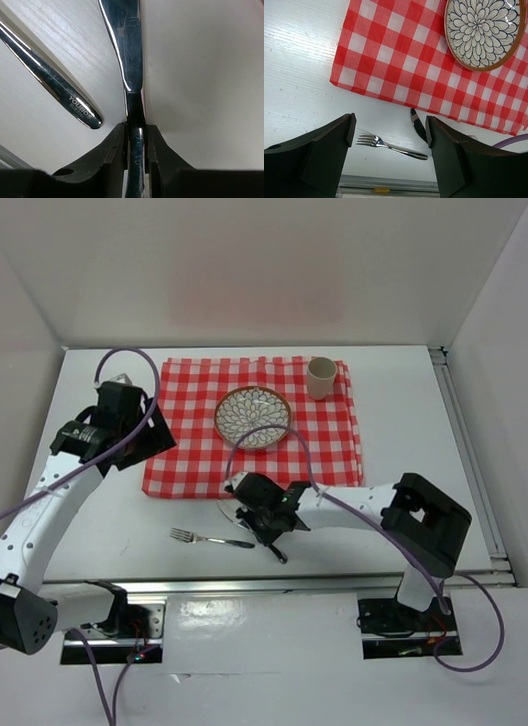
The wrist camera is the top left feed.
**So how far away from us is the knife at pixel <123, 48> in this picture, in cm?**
approximately 12.4cm

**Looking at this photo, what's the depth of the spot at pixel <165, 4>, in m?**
approximately 0.116m

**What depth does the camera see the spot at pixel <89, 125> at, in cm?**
approximately 15.2cm

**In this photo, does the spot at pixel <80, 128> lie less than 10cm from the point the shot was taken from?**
no

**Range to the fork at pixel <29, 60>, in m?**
approximately 0.136m

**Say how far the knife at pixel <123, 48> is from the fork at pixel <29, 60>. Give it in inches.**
approximately 2.2in

